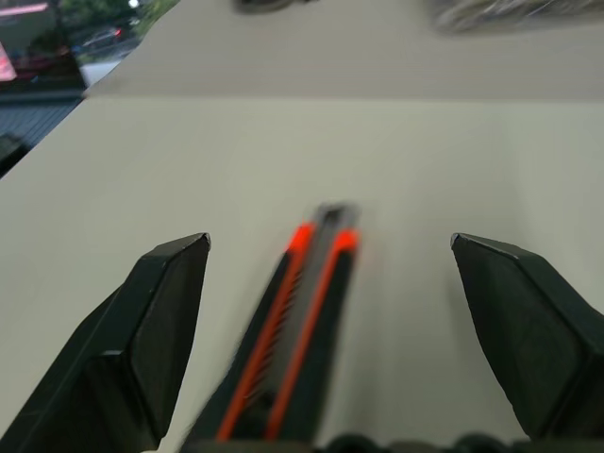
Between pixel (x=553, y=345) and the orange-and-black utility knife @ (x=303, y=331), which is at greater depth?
I'd go with the orange-and-black utility knife @ (x=303, y=331).

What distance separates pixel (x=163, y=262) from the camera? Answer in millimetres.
The camera is 74mm from pixel (x=163, y=262).

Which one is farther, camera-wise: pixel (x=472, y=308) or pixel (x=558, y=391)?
Probably pixel (x=472, y=308).

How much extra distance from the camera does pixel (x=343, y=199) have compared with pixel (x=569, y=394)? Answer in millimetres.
123mm behind.

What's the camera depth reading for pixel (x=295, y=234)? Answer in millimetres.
167mm from the camera.

